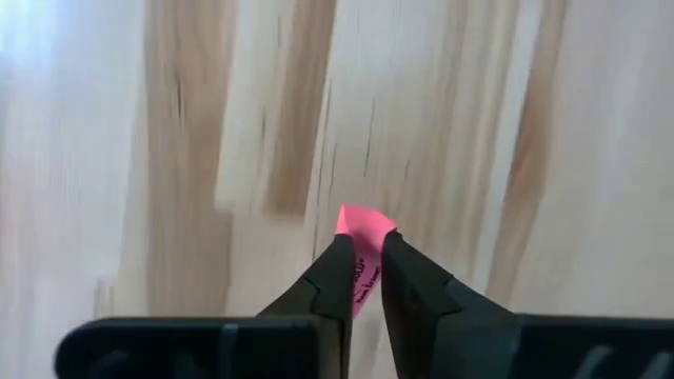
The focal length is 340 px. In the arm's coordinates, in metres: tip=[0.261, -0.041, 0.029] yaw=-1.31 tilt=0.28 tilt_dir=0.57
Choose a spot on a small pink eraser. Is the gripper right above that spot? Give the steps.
Small pink eraser: pixel (367, 220)
Where the gripper would land: (371, 225)
Error right in the image ≈ -0.002 m
Error up in the image ≈ 0.010 m
Image right, in the arm's axes = (cos(yaw), sin(yaw)) = (cos(-1.31), sin(-1.31)) = (0.258, -0.966)
Image up, in the arm's axes = (-sin(yaw), cos(yaw)) = (0.966, 0.258)
Move = error right × image right + error up × image up = -0.002 × (0.258, -0.966) + 0.010 × (0.966, 0.258) = (0.009, 0.005) m
New position = tip + move = (0.261, -0.041) + (0.009, 0.005) = (0.270, -0.036) m
Length of the move = √(0.009² + 0.005²) = 0.010 m
Lined up (within 0.02 m)? 0.010 < 0.02, so yes
